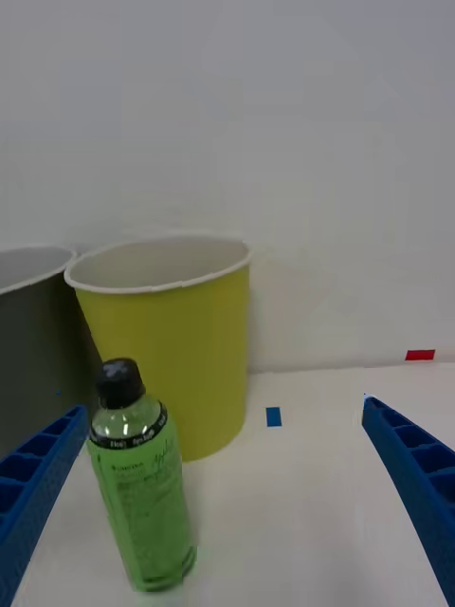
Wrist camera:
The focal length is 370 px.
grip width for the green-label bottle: 6.1 centimeters
